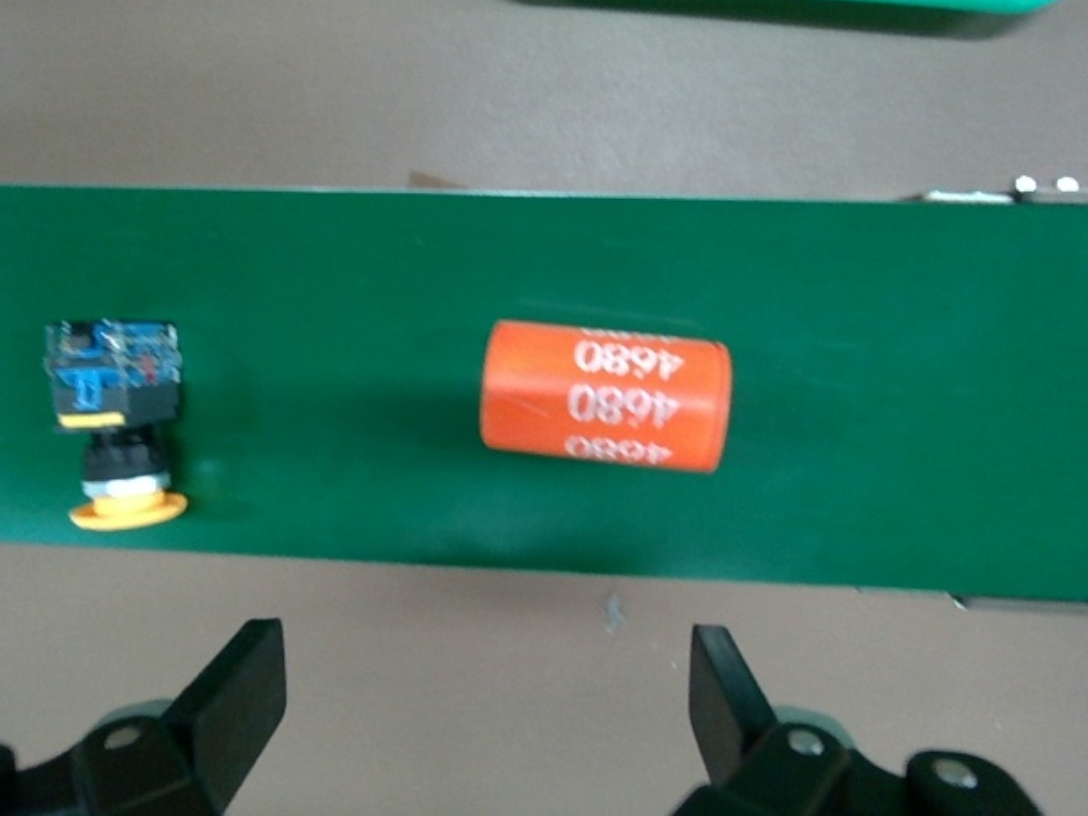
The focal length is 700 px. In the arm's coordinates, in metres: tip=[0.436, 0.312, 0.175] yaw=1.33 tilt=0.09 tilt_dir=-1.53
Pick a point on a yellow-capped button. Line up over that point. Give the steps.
Yellow-capped button: pixel (115, 416)
Spot straight below the gripper: (533, 500)
Error right in the image ≈ -0.157 m
Error up in the image ≈ 0.038 m
Image right, in the arm's axes = (cos(yaw), sin(yaw)) = (cos(1.33), sin(1.33)) = (0.238, 0.971)
Image up, in the arm's axes = (-sin(yaw), cos(yaw)) = (-0.971, 0.238)
Move = error right × image right + error up × image up = -0.157 × (0.238, 0.971) + 0.038 × (-0.971, 0.238) = (-0.074, -0.143) m
Target = tip + move = (0.436, 0.312) + (-0.074, -0.143) = (0.362, 0.169) m
Distance to move = √((-0.074)² + (-0.143)²) = 0.161 m
Lined up to begin with (within 0.02 m)? 0.161 ≥ 0.02, so no
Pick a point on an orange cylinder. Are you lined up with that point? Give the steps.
Orange cylinder: pixel (607, 396)
Spot straight below the gripper: (533, 500)
Error right in the image ≈ 0.028 m
Error up in the image ≈ 0.050 m
Image right, in the arm's axes = (cos(yaw), sin(yaw)) = (cos(1.33), sin(1.33)) = (0.238, 0.971)
Image up, in the arm's axes = (-sin(yaw), cos(yaw)) = (-0.971, 0.238)
Move = error right × image right + error up × image up = 0.028 × (0.238, 0.971) + 0.050 × (-0.971, 0.238) = (-0.042, 0.039) m
Target = tip + move = (0.436, 0.312) + (-0.042, 0.039) = (0.394, 0.351) m
Distance to move = √((-0.042)² + 0.039²) = 0.057 m
Lined up (within 0.02 m)? 0.057 ≥ 0.02, so no
